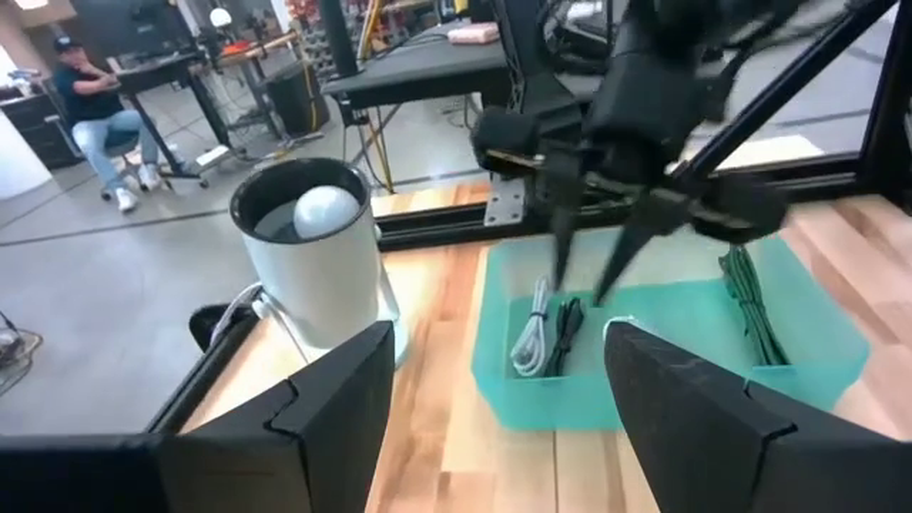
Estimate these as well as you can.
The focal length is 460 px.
sideways offset the white lamp near (302, 215) vs gripper
I need it in mm.
162 mm to the left.
Distance the end effector must still advance to draw level with the white lamp near (302, 215)? I need it in mm.
~334 mm.
